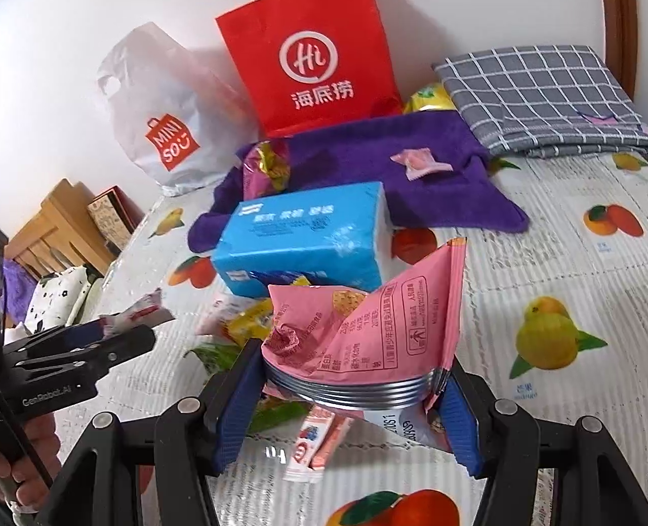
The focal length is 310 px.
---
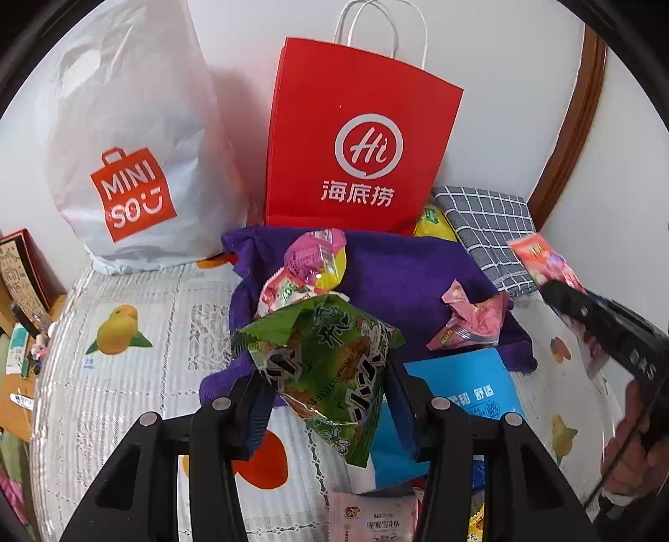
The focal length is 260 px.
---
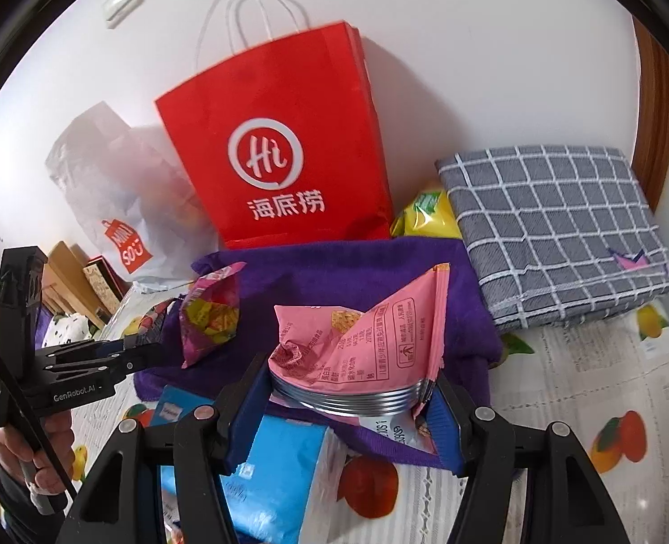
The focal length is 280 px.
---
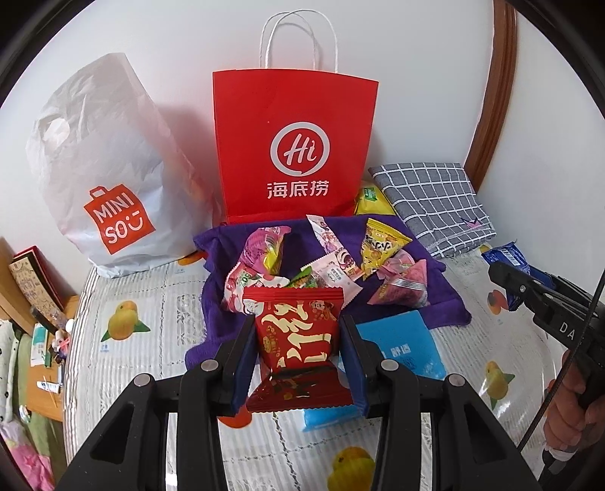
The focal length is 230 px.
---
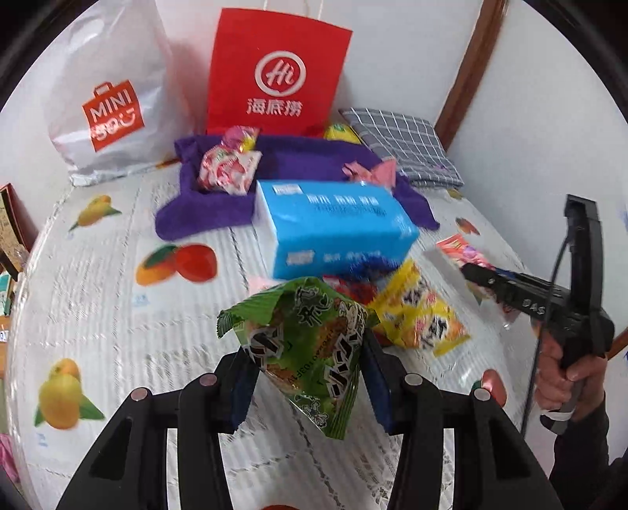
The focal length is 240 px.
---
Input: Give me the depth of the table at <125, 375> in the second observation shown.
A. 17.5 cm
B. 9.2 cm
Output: A.
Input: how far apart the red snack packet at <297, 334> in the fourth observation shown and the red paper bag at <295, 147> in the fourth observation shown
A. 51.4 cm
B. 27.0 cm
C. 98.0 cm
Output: B.
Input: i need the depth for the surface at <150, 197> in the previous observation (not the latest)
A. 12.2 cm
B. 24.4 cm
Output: B.
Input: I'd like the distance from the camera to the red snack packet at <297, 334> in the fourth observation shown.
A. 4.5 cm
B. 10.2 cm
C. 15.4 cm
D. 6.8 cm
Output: B.
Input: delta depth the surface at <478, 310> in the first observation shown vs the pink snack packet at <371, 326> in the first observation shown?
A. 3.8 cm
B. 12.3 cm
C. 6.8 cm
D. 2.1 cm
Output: B.
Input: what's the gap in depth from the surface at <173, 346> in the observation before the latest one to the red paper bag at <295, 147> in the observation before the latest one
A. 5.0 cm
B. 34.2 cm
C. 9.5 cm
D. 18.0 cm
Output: A.
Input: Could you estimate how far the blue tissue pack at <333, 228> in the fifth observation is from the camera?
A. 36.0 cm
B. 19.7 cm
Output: B.
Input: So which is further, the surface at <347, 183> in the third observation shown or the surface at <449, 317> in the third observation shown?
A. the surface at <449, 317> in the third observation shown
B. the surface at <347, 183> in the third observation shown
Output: B.
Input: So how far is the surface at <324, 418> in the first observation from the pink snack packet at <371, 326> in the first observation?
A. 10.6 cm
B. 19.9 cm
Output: A.
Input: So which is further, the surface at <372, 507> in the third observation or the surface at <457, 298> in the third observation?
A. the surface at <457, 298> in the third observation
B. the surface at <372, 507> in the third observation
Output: A.
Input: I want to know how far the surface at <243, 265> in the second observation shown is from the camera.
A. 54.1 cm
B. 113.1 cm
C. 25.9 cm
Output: C.
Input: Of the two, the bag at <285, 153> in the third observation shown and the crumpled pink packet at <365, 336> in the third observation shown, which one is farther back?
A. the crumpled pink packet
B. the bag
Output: B.
